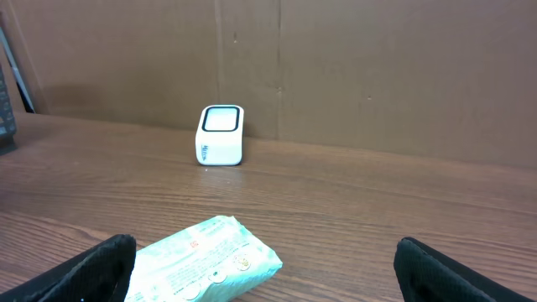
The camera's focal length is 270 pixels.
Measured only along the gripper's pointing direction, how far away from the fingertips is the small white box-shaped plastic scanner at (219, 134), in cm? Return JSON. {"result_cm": 41.5}
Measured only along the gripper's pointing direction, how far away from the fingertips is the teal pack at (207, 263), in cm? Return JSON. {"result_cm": 6.5}
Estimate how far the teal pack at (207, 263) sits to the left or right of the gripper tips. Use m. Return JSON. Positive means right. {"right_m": -0.040}
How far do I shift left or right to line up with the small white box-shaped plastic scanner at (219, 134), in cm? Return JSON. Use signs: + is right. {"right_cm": -9.2}
